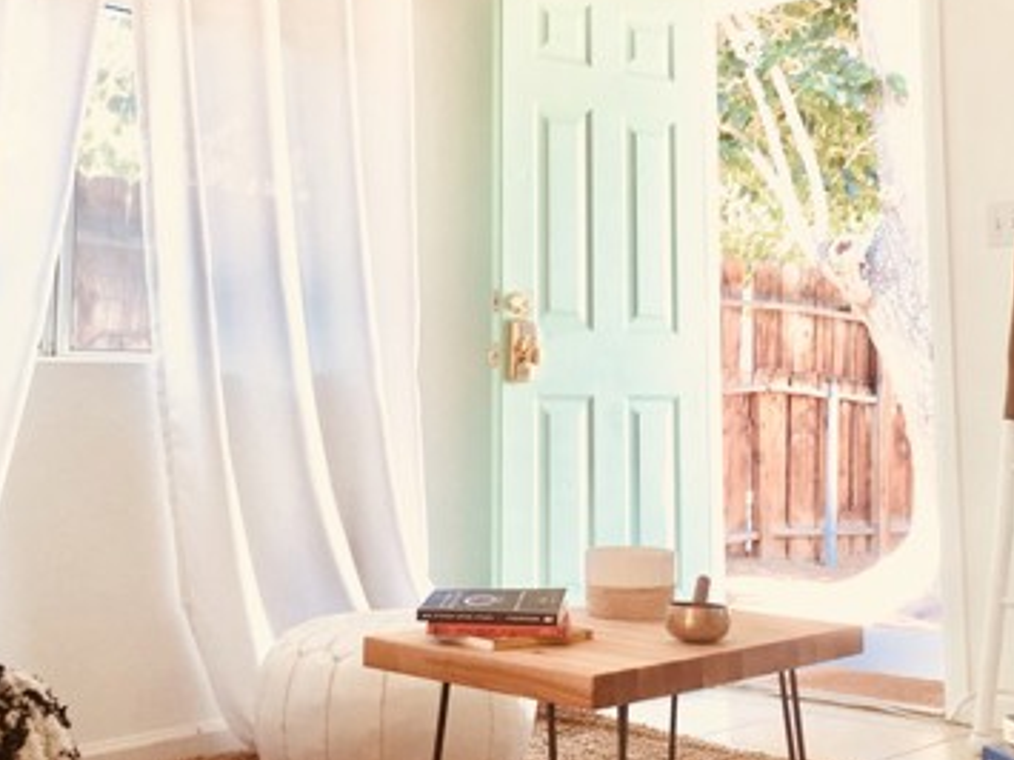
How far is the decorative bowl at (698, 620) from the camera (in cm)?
229.3
